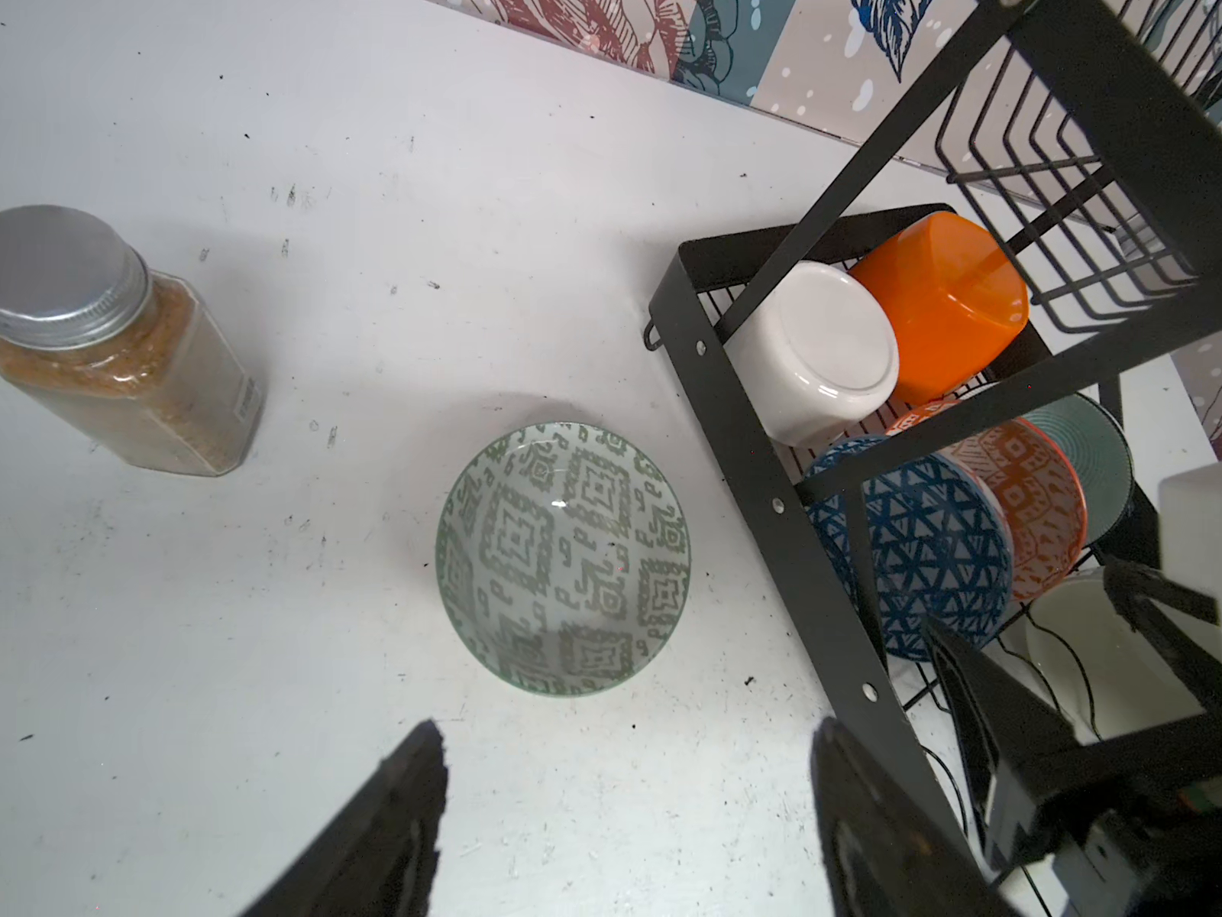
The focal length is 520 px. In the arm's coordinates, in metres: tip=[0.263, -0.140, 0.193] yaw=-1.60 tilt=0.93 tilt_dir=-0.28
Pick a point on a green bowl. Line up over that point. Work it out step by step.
Green bowl: at (564, 529)
Going straight down, the gripper lands at: (500, 715)
Offset right in the picture ≈ 0.025 m
Offset up in the picture ≈ 0.087 m
Picture right, in the arm's axes = (cos(yaw), sin(yaw)) = (cos(-1.60), sin(-1.60)) = (-0.029, -1.000)
Picture up, in the arm's axes = (-sin(yaw), cos(yaw)) = (1.000, -0.029)
Move = offset right × picture right + offset up × picture up = 0.025 × (-0.029, -1.000) + 0.087 × (1.000, -0.029) = (0.086, -0.028) m
Goal = tip + move = (0.263, -0.140) + (0.086, -0.028) = (0.349, -0.168) m
Length of the move = √(0.086² + (-0.028)²) = 0.090 m
Lined up to begin with (within 0.02 m)? 0.090 ≥ 0.02, so no
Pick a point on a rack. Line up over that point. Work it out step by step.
Rack: at (1109, 112)
Going straight down, the gripper lands at: (500, 715)
Offset right in the picture ≈ 0.115 m
Offset up in the picture ≈ 0.135 m
Picture right, in the arm's axes = (cos(yaw), sin(yaw)) = (cos(-1.60), sin(-1.60)) = (-0.029, -1.000)
Picture up, in the arm's axes = (-sin(yaw), cos(yaw)) = (1.000, -0.029)
Move = offset right × picture right + offset up × picture up = 0.115 × (-0.029, -1.000) + 0.135 × (1.000, -0.029) = (0.132, -0.119) m
Goal = tip + move = (0.263, -0.140) + (0.132, -0.119) = (0.395, -0.259) m
Length of the move = √(0.132² + (-0.119)²) = 0.178 m
Lined up to begin with (within 0.02 m)? 0.178 ≥ 0.02, so no
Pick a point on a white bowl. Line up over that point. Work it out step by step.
White bowl: at (813, 351)
Going straight down, the gripper lands at: (500, 715)
Offset right in the picture ≈ 0.154 m
Offset up in the picture ≈ 0.178 m
Picture right, in the arm's axes = (cos(yaw), sin(yaw)) = (cos(-1.60), sin(-1.60)) = (-0.029, -1.000)
Picture up, in the arm's axes = (-sin(yaw), cos(yaw)) = (1.000, -0.029)
Move = offset right × picture right + offset up × picture up = 0.154 × (-0.029, -1.000) + 0.178 × (1.000, -0.029) = (0.174, -0.159) m
Goal = tip + move = (0.263, -0.140) + (0.174, -0.159) = (0.437, -0.299) m
Length of the move = √(0.174² + (-0.159)²) = 0.236 m
Lined up to begin with (within 0.02 m)? 0.236 ≥ 0.02, so no
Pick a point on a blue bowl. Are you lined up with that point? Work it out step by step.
Blue bowl: at (941, 533)
Going straight down, the gripper lands at: (500, 715)
Offset right in the picture ≈ 0.198 m
Offset up in the picture ≈ 0.076 m
Picture right, in the arm's axes = (cos(yaw), sin(yaw)) = (cos(-1.60), sin(-1.60)) = (-0.029, -1.000)
Picture up, in the arm's axes = (-sin(yaw), cos(yaw)) = (1.000, -0.029)
Move = offset right × picture right + offset up × picture up = 0.198 × (-0.029, -1.000) + 0.076 × (1.000, -0.029) = (0.070, -0.200) m
Goal = tip + move = (0.263, -0.140) + (0.070, -0.200) = (0.333, -0.340) m
Length of the move = √(0.070² + (-0.200)²) = 0.212 m
Lined up (within 0.02 m)? 0.212 ≥ 0.02, so no
